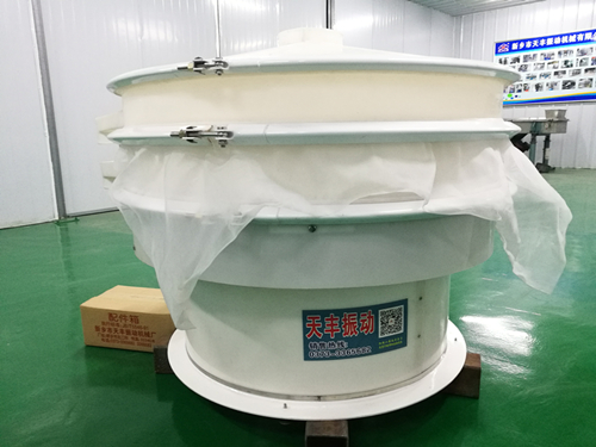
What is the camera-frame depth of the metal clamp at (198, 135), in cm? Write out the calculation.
Edge pixels: (170, 132), (233, 137)
True span parallel to the image plane ≈ 11.6 cm
Span in pixels = √((233 - 170)² + (137 - 132)²) = 63 px
Focal length ≈ 460 px
Distance from the camera = focal length × true span / span in pixels = 460 × 11.6 / 63 = 84.7 cm
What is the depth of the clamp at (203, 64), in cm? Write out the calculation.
Edge pixels: (178, 66), (228, 69)
True span parallel to the image plane ≈ 9.0 cm
Span in pixels = √((228 - 178)² + (69 - 66)²) = 50 px
Distance from the camera = focal length × true span / span in pixels = 460 × 9.0 / 50 = 82.8 cm
